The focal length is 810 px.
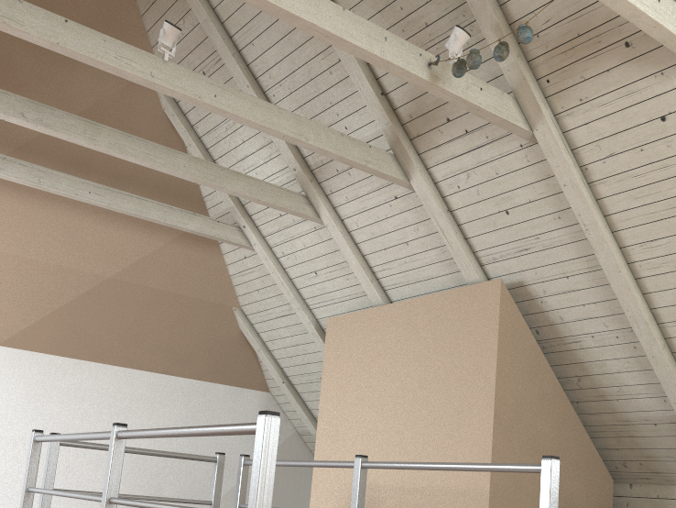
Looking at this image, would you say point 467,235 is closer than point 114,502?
No

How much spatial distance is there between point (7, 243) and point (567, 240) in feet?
8.45

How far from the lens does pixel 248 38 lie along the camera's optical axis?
10.9 feet

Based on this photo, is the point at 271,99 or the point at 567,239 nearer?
the point at 567,239

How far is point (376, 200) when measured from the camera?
3.34m

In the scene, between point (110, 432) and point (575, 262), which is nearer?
point (110, 432)

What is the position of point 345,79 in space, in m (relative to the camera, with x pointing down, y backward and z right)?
(-0.64, -3.10, 0.03)

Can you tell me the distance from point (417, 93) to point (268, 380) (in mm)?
2402

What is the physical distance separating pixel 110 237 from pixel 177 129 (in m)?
0.64

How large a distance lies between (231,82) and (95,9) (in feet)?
2.19

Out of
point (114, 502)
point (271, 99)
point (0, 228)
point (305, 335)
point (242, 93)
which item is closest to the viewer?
point (114, 502)

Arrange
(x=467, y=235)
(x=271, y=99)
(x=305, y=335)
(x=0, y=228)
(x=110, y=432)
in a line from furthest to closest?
(x=305, y=335) > (x=0, y=228) > (x=271, y=99) > (x=467, y=235) > (x=110, y=432)

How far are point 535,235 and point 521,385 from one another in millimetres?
561

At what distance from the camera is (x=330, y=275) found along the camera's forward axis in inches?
150

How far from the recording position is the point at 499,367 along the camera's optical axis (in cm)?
292

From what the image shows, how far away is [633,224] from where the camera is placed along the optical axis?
2.60 m

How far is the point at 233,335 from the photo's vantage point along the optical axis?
4598 millimetres

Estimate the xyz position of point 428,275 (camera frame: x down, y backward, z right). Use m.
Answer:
(0.09, -3.37, 0.38)

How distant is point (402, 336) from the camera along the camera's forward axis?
3399 millimetres

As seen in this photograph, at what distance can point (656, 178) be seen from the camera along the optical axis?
2.46m

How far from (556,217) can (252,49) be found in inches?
55.4

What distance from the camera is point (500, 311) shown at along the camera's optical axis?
2.97 metres

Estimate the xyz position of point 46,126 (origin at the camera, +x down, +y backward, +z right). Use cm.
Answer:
(-44, -295, -103)
